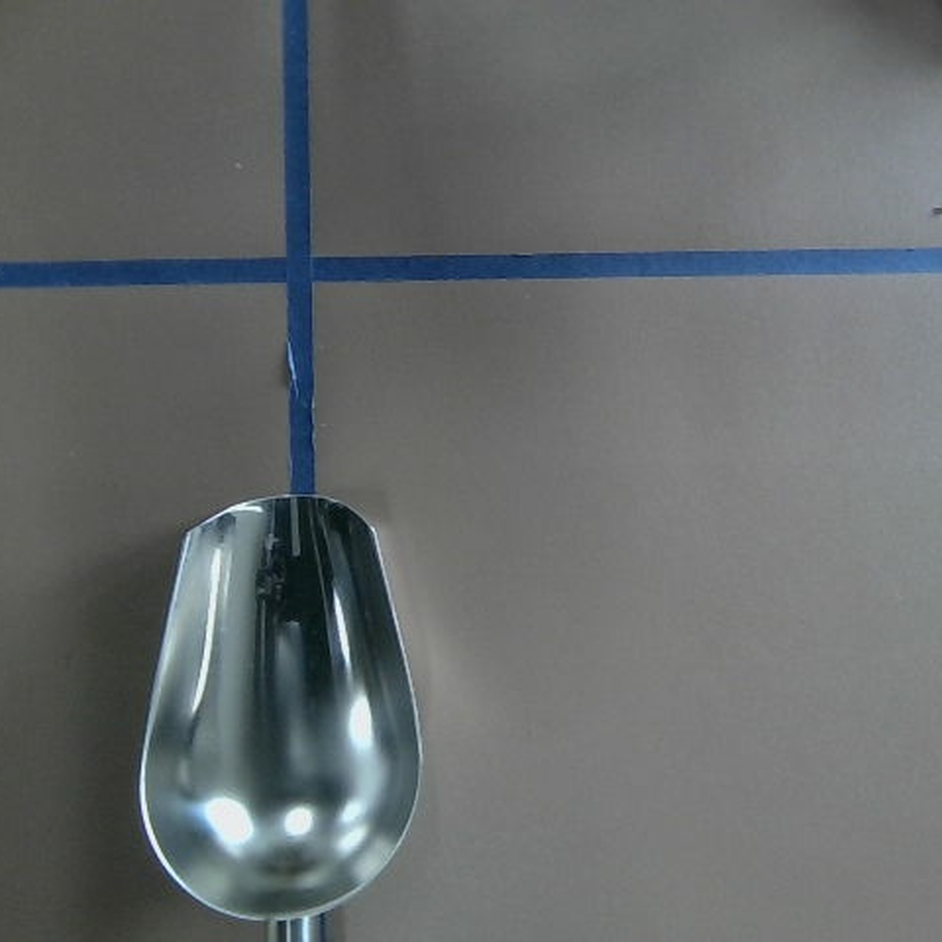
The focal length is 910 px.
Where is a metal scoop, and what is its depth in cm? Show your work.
Location: (283, 734)
Opposite edges: (152, 695), (419, 738)
Span in pixels = √((419 - 152)² + (738 - 695)²) = 270 px
Real span ≈ 9.7 cm
Distance from the camera = focal length × real span / span in pixels = 910 × 9.7 / 270 = 32.7 cm
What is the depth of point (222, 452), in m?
0.358
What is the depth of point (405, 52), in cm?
36.2
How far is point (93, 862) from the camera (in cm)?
35.4
